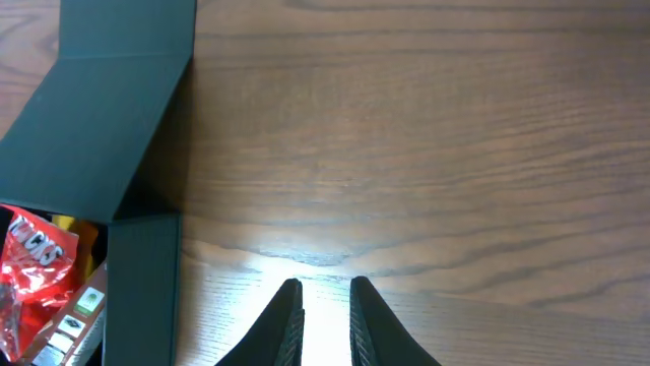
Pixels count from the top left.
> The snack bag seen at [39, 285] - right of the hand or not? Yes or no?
No
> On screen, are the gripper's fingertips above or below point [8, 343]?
Above
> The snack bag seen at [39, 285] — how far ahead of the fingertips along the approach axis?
162 millimetres
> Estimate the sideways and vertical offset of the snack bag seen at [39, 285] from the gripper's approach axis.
Left: 264 millimetres, then down: 143 millimetres
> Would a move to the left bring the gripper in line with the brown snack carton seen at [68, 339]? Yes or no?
Yes
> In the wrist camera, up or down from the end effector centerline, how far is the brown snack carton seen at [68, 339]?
Down: 154 millimetres
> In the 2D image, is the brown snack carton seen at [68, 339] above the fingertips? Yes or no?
No
